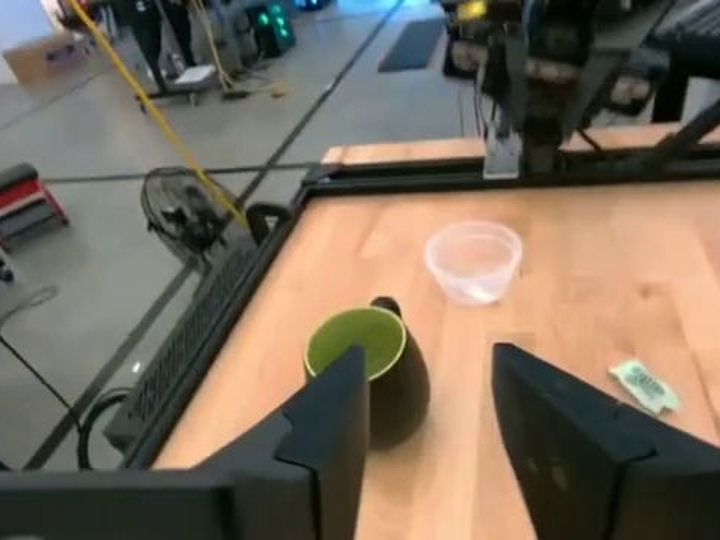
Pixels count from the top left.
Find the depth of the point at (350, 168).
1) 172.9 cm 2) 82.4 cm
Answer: 2) 82.4 cm
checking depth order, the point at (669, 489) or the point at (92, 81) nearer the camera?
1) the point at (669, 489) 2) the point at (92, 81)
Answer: 1) the point at (669, 489)
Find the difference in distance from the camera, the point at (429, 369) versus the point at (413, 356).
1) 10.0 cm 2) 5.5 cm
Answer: 1) 10.0 cm
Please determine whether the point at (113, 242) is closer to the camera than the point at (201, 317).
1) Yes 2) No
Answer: 2) No
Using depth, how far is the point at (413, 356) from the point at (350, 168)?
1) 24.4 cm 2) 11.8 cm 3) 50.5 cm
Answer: 3) 50.5 cm
